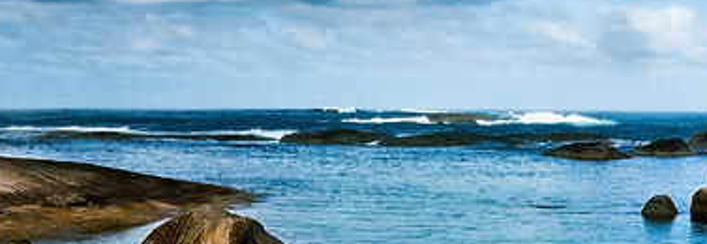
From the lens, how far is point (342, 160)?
212ft

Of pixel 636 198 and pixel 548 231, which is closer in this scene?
pixel 548 231

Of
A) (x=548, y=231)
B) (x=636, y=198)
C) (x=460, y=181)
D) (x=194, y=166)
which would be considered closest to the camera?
(x=548, y=231)

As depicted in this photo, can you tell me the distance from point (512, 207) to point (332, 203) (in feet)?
20.5

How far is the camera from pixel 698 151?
3031 inches

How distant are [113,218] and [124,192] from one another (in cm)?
226

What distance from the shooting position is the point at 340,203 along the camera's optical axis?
1440 inches

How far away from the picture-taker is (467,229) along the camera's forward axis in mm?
29478

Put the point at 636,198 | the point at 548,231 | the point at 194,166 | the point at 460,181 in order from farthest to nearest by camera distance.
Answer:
the point at 194,166 > the point at 460,181 > the point at 636,198 > the point at 548,231

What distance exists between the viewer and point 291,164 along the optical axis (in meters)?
60.4

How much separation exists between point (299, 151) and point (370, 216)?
1734 inches

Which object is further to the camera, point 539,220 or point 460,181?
point 460,181

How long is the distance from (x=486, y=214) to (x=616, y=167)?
26.5m

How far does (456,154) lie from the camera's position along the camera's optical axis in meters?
73.6

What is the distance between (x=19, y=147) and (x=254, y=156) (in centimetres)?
2004

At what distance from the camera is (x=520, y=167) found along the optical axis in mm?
59334

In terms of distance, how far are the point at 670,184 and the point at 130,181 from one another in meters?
25.3

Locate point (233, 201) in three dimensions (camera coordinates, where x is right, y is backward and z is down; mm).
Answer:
(-3962, -35291, 2656)

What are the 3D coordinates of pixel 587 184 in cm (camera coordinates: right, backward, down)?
(1036, -4620, 278)

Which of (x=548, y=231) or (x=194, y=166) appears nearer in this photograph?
(x=548, y=231)

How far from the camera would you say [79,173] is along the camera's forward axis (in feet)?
102

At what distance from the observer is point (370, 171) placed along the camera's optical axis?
178 ft

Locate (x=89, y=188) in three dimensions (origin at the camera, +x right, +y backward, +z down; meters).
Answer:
(-7.41, -30.10, 1.88)
